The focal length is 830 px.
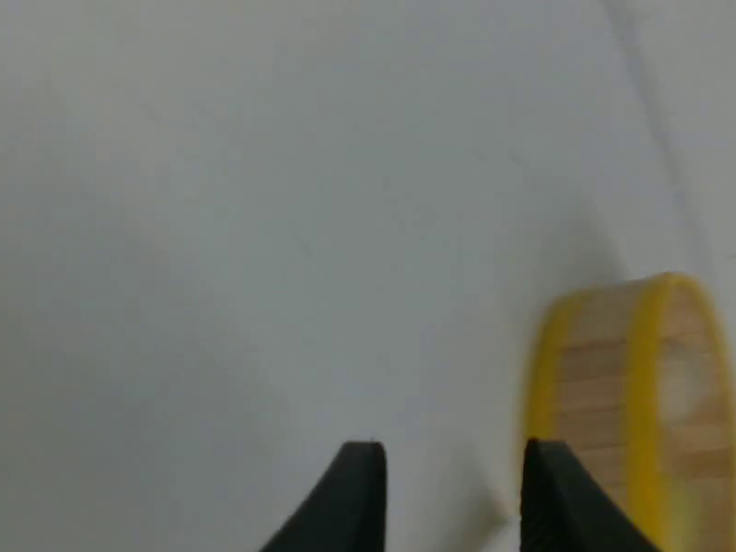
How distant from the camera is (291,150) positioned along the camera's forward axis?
0.294 metres

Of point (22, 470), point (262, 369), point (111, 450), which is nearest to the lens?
point (22, 470)

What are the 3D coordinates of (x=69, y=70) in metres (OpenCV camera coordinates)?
(-0.076, -0.053, 0.220)

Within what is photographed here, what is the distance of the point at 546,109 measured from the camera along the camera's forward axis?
56.3 centimetres

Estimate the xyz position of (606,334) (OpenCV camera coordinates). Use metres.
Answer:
(0.118, 0.029, 0.406)

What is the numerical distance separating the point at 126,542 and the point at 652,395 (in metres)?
0.265

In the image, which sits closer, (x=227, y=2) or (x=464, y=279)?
(x=227, y=2)

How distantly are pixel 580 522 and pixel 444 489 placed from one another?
25.5 centimetres

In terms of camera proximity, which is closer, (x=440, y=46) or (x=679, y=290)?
(x=440, y=46)

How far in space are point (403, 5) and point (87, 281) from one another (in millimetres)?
255

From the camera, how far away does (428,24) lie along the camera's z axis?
42.7 cm

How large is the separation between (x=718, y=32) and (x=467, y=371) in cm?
50.7

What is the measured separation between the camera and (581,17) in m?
0.697

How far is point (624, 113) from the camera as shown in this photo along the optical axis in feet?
2.464

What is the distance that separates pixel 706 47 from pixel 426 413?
1.801 ft

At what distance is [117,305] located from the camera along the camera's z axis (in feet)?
0.696

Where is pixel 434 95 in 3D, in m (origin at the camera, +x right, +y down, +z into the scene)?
(0.033, -0.089, 0.410)

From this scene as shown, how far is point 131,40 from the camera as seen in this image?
0.243 meters

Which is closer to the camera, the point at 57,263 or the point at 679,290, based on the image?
the point at 57,263

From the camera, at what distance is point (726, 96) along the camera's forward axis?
0.744 m

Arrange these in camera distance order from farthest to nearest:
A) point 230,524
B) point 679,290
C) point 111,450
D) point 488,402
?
1. point 679,290
2. point 488,402
3. point 230,524
4. point 111,450

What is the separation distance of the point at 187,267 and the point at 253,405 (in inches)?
1.77

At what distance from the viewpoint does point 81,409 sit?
0.641 feet
